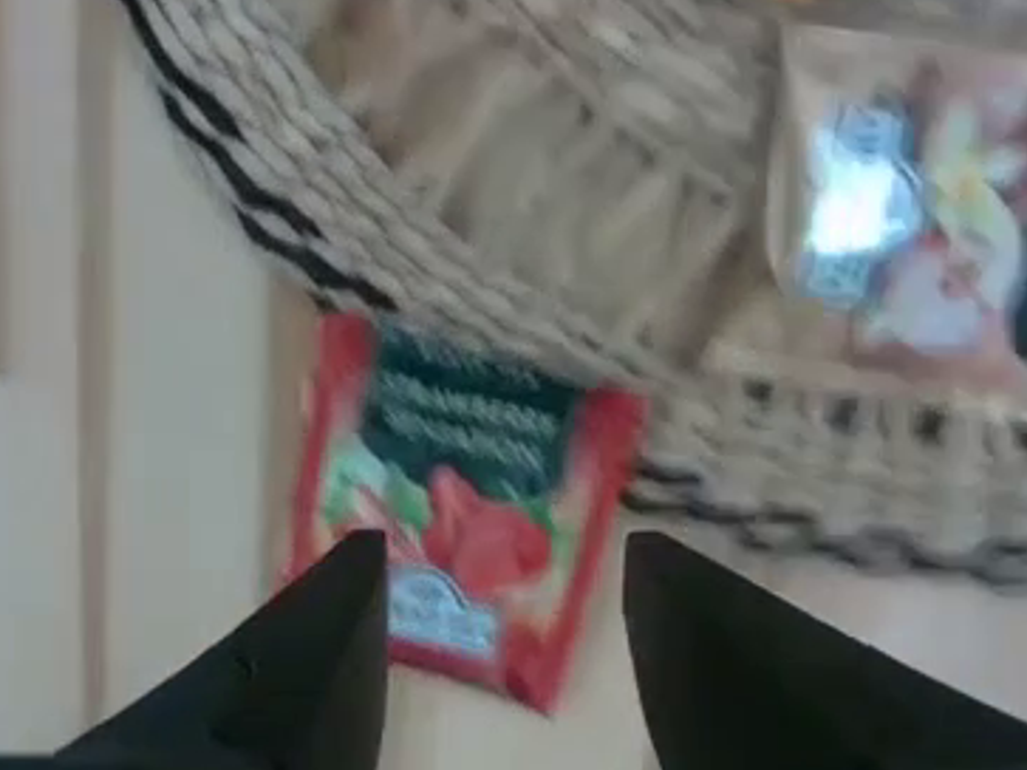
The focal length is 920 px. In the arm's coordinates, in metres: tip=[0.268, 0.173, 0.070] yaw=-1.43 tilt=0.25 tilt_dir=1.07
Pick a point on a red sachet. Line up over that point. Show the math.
Red sachet: pixel (468, 454)
Where the gripper would land: (549, 425)
Gap right in the picture ≈ -0.016 m
Gap up in the picture ≈ -0.007 m
Picture right, in the arm's axes = (cos(yaw), sin(yaw)) = (cos(-1.43), sin(-1.43)) = (0.140, -0.990)
Picture up, in the arm's axes = (-sin(yaw), cos(yaw)) = (0.990, 0.140)
Move = gap right × picture right + gap up × picture up = -0.016 × (0.140, -0.990) + (-0.007) × (0.990, 0.140) = (-0.009, 0.015) m
Target = tip + move = (0.268, 0.173) + (-0.009, 0.015) = (0.259, 0.188) m
Distance to move = √((-0.009)² + 0.015²) = 0.017 m
Lined up to begin with (within 0.02 m)? 0.017 < 0.02, so yes
